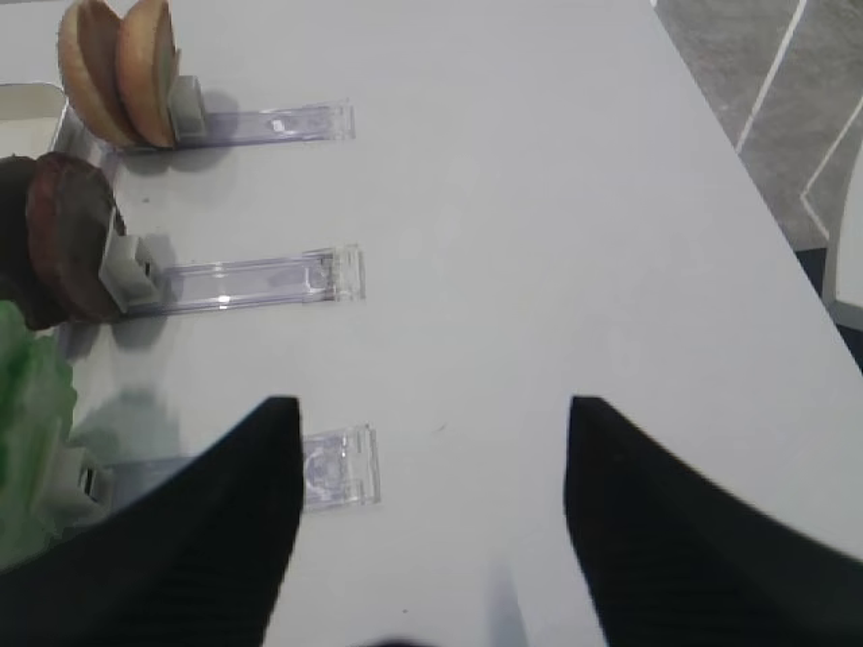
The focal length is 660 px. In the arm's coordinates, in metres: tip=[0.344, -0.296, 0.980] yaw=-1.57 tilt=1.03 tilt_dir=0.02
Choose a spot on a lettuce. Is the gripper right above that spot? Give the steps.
Lettuce: pixel (27, 432)
Going straight down, the gripper lands at: (440, 638)
Offset right in the image ≈ -0.145 m
Offset up in the image ≈ 0.051 m
Image right, in the arm's axes = (cos(yaw), sin(yaw)) = (cos(-1.57), sin(-1.57)) = (0.001, -1.000)
Image up, in the arm's axes = (-sin(yaw), cos(yaw)) = (1.000, 0.001)
Move = offset right × image right + offset up × image up = -0.145 × (0.001, -1.000) + 0.051 × (1.000, 0.001) = (0.051, 0.145) m
Target = tip + move = (0.344, -0.296) + (0.051, 0.145) = (0.395, -0.151) m
Length of the move = √(0.051² + 0.145²) = 0.154 m
Lined up (within 0.02 m)? 0.154 ≥ 0.02, so no
